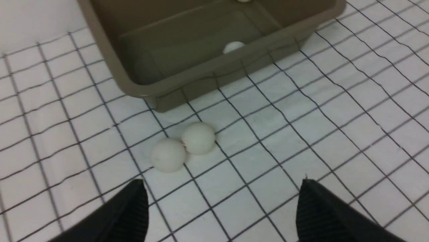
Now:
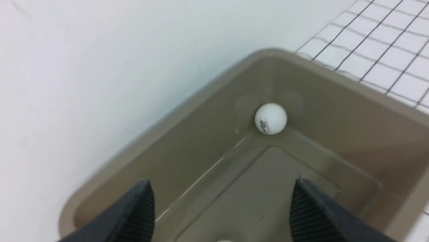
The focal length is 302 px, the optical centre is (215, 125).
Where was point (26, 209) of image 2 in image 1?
out of view
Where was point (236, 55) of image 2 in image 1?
out of view
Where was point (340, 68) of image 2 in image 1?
out of view
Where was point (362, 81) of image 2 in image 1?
out of view
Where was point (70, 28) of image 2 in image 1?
out of view
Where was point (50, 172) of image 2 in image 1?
out of view
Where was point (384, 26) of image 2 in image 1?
out of view
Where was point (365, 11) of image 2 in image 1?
out of view
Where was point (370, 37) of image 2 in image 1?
out of view
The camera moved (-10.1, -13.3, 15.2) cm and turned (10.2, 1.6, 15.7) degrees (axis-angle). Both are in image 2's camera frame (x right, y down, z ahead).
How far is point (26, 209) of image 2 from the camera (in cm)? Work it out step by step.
Match in image 1: out of view, so can't triangulate
Depth by eye ≈ 28.3 cm
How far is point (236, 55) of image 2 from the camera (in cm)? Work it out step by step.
Match in image 1: out of view, so can't triangulate
Depth by eye ≈ 39.2 cm
